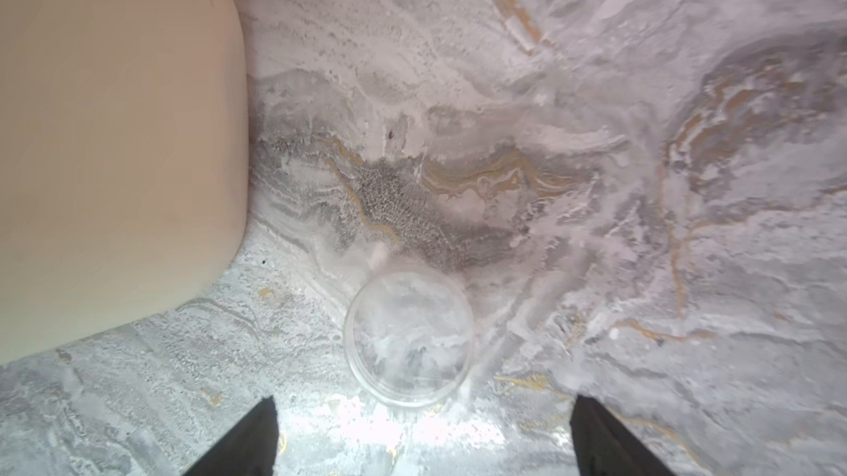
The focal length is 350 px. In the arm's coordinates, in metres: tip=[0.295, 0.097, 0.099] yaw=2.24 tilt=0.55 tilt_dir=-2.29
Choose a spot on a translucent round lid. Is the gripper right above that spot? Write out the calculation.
Translucent round lid: pixel (410, 338)
Where the gripper would land: (441, 341)
Offset right in the picture ≈ -0.017 m
Offset up in the picture ≈ 0.001 m
Picture right, in the arm's axes = (cos(yaw), sin(yaw)) = (cos(2.24), sin(2.24)) = (-0.620, 0.784)
Picture up, in the arm's axes = (-sin(yaw), cos(yaw)) = (-0.784, -0.620)
Move = offset right * picture right + offset up * picture up = -0.017 * (-0.620, 0.784) + 0.001 * (-0.784, -0.620) = (0.010, -0.014) m
New position = tip + move = (0.295, 0.097) + (0.010, -0.014) = (0.305, 0.083) m
Distance to move = sqrt(0.010^2 + (-0.014)^2) = 0.017 m
Lined up (within 0.02 m)? 0.017 < 0.02, so yes
